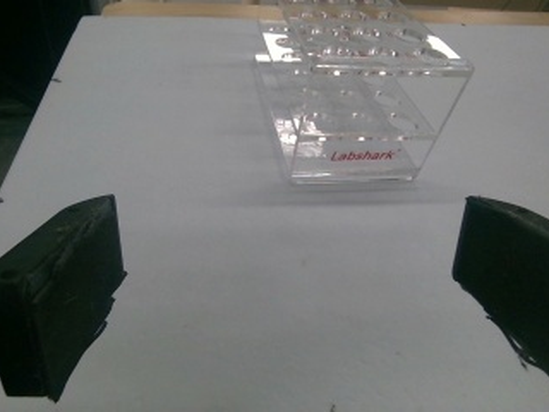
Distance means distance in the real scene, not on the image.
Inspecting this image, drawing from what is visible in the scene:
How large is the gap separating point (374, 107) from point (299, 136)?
0.041 m

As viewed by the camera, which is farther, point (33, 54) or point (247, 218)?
point (33, 54)

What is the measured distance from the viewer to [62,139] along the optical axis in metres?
0.219

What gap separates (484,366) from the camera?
0.155 m

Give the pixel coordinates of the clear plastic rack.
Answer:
(352,95)

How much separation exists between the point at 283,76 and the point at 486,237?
243 millimetres

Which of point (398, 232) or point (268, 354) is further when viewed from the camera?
point (398, 232)

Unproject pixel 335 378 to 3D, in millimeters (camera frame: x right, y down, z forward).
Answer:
(23, 66, 144)

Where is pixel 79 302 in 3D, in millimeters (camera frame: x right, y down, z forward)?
(-37, 19, 69)

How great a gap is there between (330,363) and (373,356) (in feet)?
0.060

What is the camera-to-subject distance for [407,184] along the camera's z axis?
22.8 centimetres

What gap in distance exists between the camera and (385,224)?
0.666 feet

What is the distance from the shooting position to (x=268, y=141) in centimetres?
24.1

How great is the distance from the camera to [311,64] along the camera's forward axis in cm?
16.8

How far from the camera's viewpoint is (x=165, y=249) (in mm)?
173

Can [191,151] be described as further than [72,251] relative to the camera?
Yes

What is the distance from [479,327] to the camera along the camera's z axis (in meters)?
0.167

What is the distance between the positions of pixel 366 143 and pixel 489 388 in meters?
0.124
